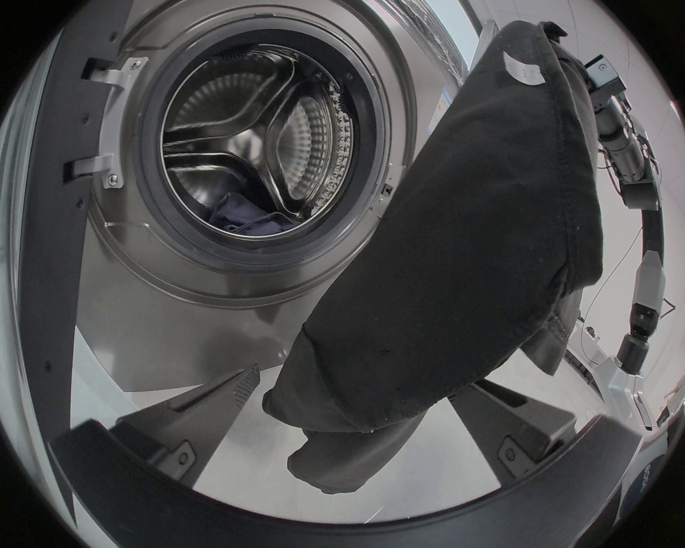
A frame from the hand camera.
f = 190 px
Operator: Depth of point <281, 432> from the viewer? Roughly is fine.
Robot: 30 cm
Operator: Give the depth of point <392, 159> relative to the camera. Roughly is fine.
Robot: 28 cm
Operator: Does point <326, 191> or point <354, 135> sit farther from the camera?
Robot: point <326, 191>
Operator: What's the distance to point <370, 112> from the camera position? Roughly is fine.
Robot: 21 cm
Operator: How far does point <219, 346> lie from the point of view of this shot? Roughly is fine.
Robot: 28 cm
Operator: 20 cm — is point <346, 217> closer than that to the camera?
Robot: no
